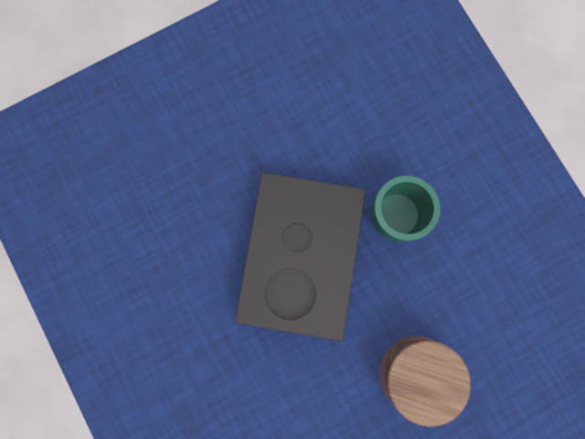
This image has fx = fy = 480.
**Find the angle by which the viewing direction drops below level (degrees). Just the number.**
82

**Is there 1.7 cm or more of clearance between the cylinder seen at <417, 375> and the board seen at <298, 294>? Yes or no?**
yes

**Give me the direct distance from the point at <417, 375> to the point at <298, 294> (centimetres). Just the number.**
8.6

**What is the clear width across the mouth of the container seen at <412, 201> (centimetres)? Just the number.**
3.2

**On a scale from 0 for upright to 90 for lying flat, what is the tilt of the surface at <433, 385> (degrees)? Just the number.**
90

